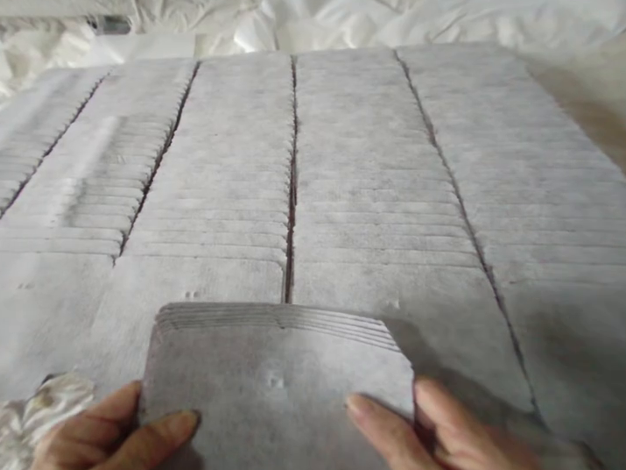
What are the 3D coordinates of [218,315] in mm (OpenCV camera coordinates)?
(-65, 73, 192)

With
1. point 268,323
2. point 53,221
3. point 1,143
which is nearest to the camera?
point 268,323

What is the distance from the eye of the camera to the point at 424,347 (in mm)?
242

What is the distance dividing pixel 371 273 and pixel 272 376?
0.13 meters

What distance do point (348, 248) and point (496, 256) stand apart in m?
0.12

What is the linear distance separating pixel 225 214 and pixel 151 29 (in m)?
0.57

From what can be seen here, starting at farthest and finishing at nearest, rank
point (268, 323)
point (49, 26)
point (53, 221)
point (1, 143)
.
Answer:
1. point (49, 26)
2. point (1, 143)
3. point (53, 221)
4. point (268, 323)

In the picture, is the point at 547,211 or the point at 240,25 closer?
the point at 547,211

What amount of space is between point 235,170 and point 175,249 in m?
0.14

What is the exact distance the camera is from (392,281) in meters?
0.26

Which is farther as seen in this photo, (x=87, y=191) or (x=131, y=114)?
(x=131, y=114)

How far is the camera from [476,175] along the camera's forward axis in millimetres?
326

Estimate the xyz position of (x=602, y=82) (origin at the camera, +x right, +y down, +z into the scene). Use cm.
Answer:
(41.9, -30.3, 47.7)

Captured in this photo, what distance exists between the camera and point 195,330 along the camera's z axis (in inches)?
6.94

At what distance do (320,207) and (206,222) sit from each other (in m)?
0.12

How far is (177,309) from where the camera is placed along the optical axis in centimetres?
17.5

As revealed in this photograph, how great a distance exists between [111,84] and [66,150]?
20.1 cm

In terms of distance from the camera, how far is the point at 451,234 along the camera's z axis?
287 mm

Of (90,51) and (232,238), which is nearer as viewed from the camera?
(232,238)

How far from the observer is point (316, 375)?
198 millimetres

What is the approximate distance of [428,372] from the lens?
235mm

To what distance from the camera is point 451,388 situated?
23.3cm

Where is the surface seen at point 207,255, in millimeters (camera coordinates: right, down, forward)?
(-100, 25, 255)
